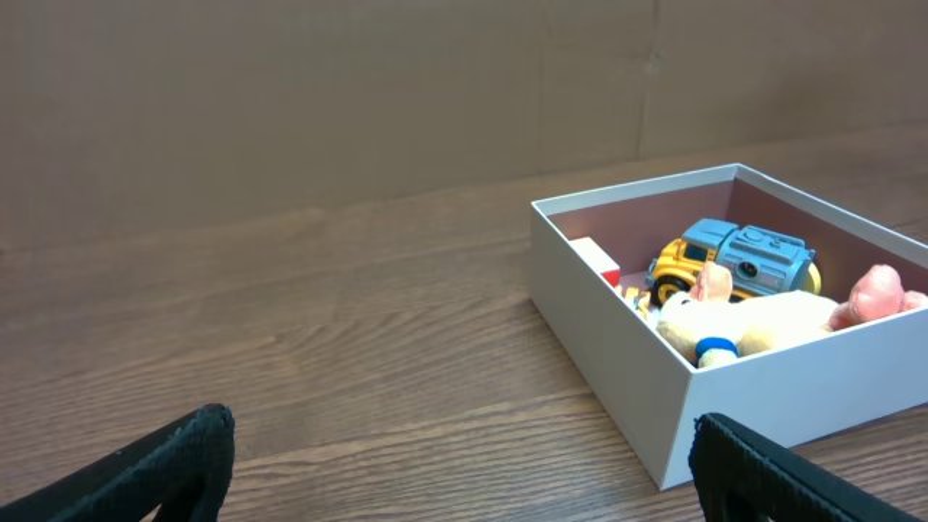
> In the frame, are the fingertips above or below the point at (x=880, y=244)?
Below.
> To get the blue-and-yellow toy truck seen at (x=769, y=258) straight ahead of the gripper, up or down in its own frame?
Down.
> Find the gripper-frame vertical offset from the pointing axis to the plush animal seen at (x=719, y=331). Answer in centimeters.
10 cm down.
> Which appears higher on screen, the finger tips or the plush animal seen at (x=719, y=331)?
The plush animal seen at (x=719, y=331).
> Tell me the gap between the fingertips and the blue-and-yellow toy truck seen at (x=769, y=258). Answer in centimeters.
31 cm.
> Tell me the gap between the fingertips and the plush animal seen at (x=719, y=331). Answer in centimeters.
26 cm.
